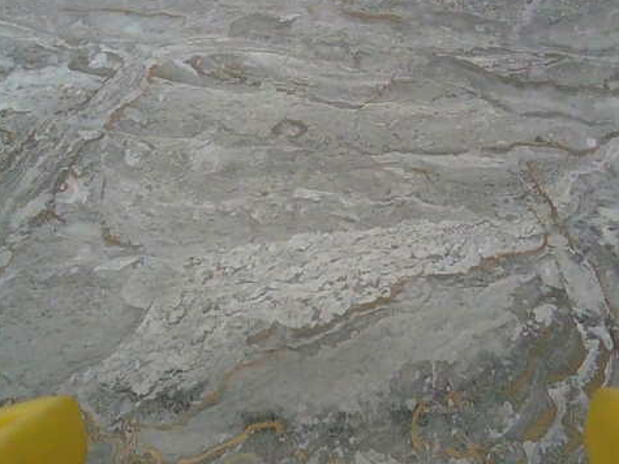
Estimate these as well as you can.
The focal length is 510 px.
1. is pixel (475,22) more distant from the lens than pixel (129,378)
yes
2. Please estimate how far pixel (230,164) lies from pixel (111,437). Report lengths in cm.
I'd say 10.5cm.
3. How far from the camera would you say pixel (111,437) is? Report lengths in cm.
Estimated at 14.4cm.
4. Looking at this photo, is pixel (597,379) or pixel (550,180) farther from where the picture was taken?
Farther: pixel (550,180)
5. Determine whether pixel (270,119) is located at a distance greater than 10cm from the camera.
yes
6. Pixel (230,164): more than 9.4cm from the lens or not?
yes
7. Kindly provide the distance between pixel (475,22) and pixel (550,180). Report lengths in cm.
My estimate is 10.8cm.
